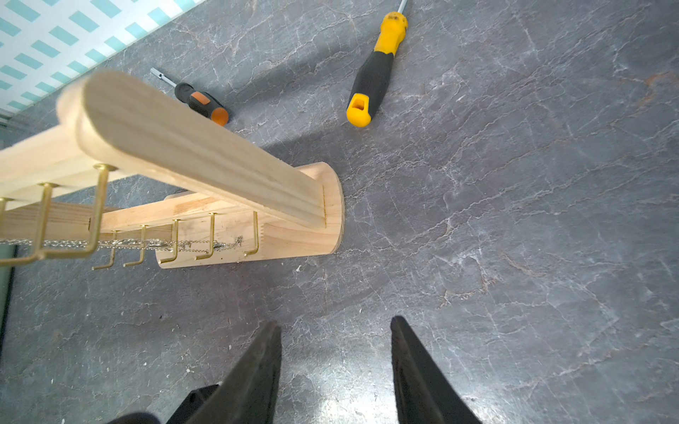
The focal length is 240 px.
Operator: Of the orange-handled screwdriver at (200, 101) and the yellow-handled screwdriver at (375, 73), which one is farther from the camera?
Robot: The orange-handled screwdriver.
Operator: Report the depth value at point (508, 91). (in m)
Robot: 0.213 metres.
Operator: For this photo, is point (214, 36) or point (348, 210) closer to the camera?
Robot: Point (348, 210).
